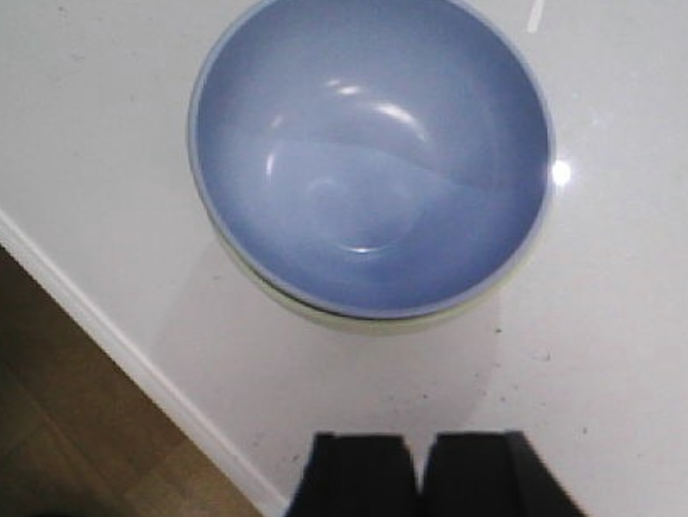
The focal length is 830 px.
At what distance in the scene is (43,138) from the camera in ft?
1.296

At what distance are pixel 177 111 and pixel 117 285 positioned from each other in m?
0.090

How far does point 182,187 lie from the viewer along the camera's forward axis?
1.256 ft

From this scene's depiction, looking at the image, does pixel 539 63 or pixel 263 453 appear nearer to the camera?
pixel 263 453

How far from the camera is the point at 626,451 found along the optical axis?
0.327m

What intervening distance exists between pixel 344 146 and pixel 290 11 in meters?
0.064

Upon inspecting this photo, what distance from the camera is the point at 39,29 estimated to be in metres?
0.421

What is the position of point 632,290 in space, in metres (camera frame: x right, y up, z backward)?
(0.126, -0.014, -0.356)

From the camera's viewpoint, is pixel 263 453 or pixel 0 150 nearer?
pixel 263 453

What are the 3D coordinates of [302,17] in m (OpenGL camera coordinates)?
(-0.016, 0.093, -0.326)

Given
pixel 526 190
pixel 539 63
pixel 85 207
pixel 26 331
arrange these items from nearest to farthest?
pixel 526 190
pixel 85 207
pixel 539 63
pixel 26 331

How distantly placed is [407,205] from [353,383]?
79mm

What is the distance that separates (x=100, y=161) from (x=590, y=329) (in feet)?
0.756

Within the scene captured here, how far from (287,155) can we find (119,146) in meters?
0.089

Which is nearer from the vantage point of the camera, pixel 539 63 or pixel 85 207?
pixel 85 207

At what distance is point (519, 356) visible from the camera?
345 mm

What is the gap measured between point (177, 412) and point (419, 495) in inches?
9.90

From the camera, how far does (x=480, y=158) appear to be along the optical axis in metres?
0.348

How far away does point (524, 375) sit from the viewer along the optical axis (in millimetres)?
341

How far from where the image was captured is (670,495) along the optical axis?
31.9 cm

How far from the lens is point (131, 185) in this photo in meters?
0.384

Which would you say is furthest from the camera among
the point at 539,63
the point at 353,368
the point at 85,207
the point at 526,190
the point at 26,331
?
the point at 26,331

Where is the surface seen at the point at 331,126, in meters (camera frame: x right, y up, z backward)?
(-0.005, 0.057, -0.360)
